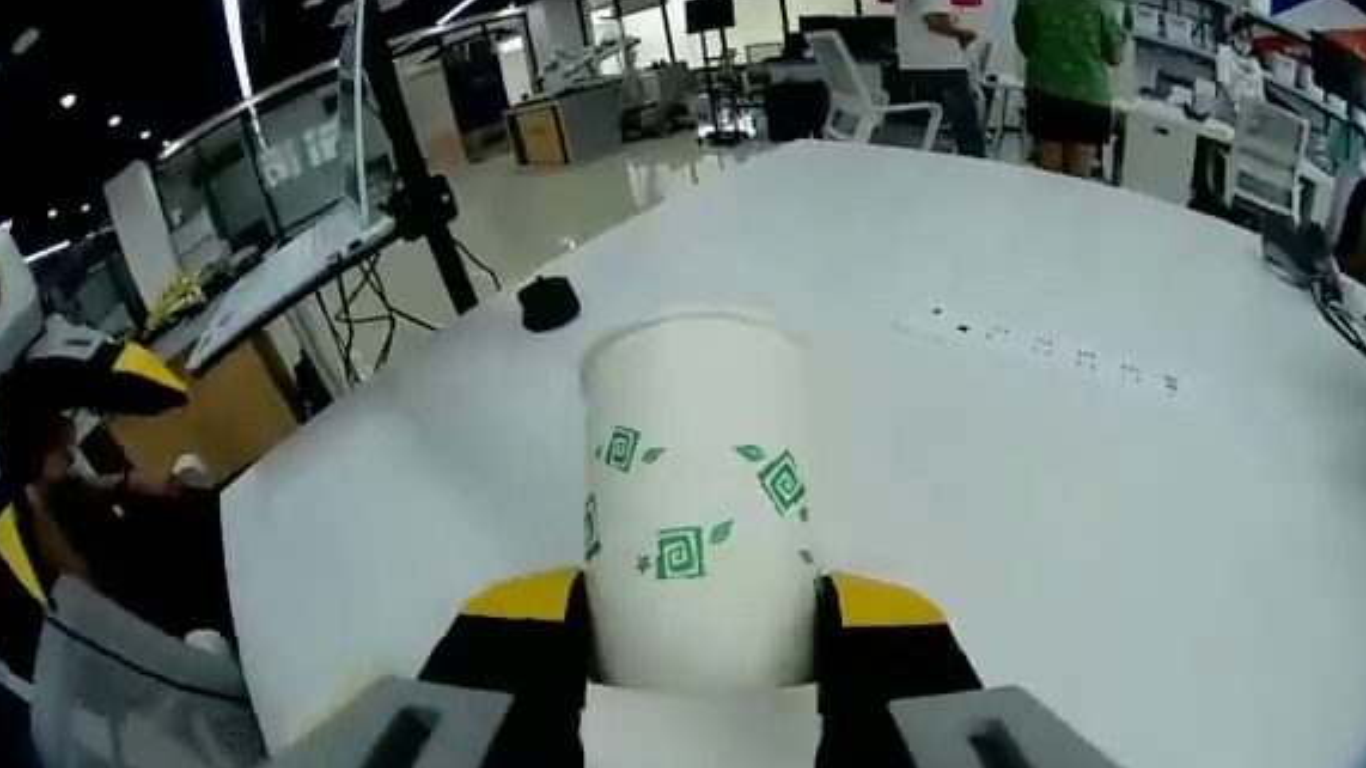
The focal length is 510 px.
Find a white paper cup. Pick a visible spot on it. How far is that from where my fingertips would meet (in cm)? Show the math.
Where the fingertips would meet: at (742, 538), depth ≈ 12.8 cm
White paper cup: at (702, 410), depth ≈ 10.3 cm
Ahead = object depth − fingertip depth = 10.3 − 12.8 = -2.5 cm
Right of the fingertips ≈ -1.1 cm
Down from the fingertips ≈ -3.9 cm
Total distance = √(ahead² + right² + down²) = √((-2.5)² + (-1.1)² + (-3.9)²) = 4.8 cm
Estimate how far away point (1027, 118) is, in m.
1.771
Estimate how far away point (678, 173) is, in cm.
378.0
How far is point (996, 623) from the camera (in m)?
0.191
